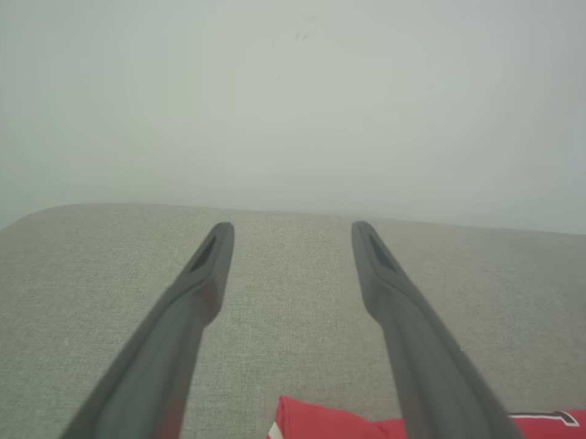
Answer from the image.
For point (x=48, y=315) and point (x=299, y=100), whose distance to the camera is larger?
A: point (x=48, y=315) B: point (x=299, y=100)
B
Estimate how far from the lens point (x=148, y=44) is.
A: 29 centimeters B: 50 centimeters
B
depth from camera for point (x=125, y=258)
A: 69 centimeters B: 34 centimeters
B
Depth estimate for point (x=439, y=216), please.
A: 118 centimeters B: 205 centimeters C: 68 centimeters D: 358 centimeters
C
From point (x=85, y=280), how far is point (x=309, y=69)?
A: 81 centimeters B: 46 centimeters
B
